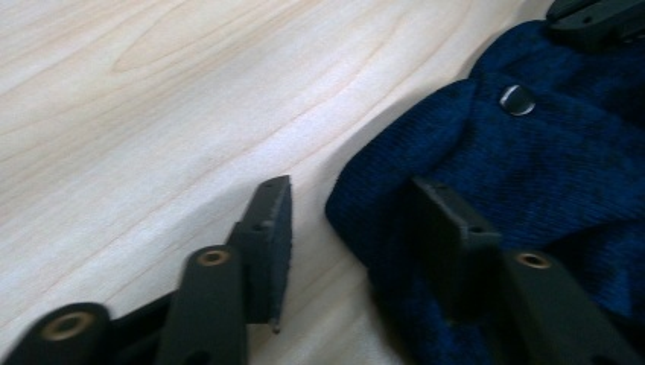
**Farther one, the surface at [562, 201] or the surface at [154, 318]?**
the surface at [562, 201]

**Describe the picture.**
Black gripper fingers are positioned around a piece of dark blue fabric with a shiny snap, on a pale wood-grain surface.

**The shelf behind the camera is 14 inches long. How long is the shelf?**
14 inches long

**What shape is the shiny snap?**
The shiny snap is round.

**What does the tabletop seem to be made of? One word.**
Wood

